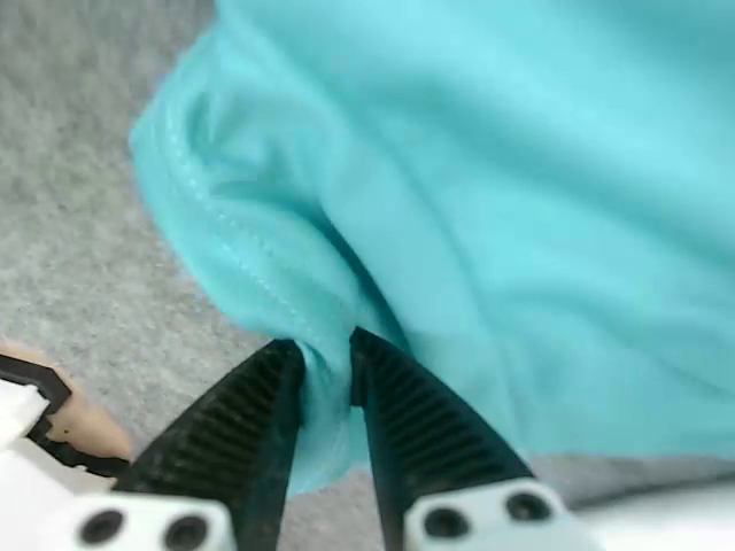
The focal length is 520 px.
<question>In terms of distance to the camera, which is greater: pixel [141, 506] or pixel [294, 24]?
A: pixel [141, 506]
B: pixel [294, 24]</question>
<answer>B</answer>
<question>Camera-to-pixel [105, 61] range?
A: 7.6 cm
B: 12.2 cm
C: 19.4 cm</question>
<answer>B</answer>
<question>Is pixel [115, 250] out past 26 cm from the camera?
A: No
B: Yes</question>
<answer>A</answer>
